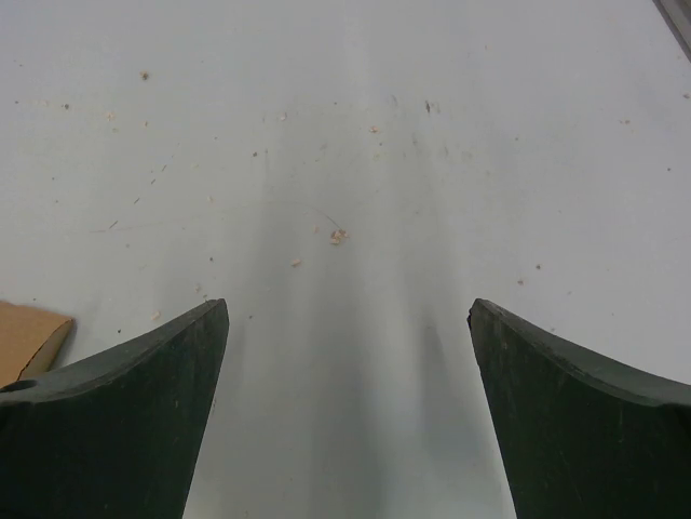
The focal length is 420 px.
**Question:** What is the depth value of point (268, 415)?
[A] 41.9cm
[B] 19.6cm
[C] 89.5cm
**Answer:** B

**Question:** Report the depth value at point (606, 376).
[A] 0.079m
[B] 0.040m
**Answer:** A

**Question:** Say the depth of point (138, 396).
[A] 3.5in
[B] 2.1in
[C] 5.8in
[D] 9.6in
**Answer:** A

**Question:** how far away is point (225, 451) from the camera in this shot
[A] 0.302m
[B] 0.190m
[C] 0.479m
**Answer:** B

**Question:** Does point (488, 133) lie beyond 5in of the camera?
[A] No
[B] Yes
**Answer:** B

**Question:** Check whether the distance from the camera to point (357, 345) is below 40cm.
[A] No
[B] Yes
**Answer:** B

